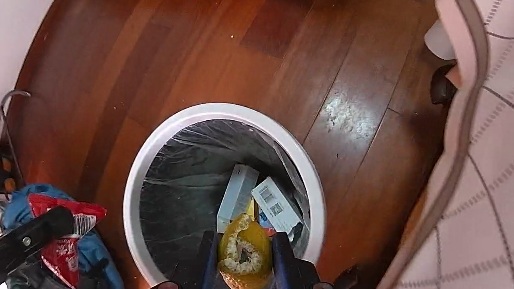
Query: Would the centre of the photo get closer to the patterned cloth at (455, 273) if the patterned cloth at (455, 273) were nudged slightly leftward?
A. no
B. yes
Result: B
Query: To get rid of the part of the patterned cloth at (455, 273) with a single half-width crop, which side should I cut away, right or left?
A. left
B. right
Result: B
